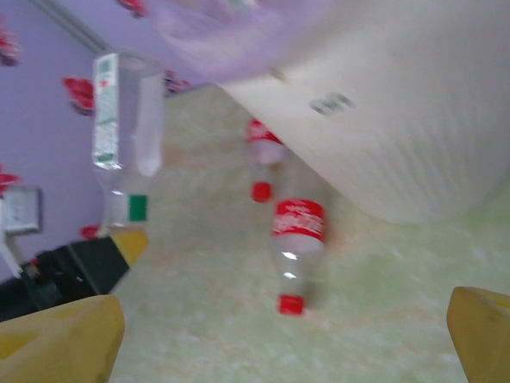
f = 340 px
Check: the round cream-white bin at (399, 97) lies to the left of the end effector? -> Nope
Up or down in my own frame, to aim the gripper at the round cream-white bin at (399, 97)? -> Up
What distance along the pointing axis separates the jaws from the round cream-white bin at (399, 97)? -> 111 mm
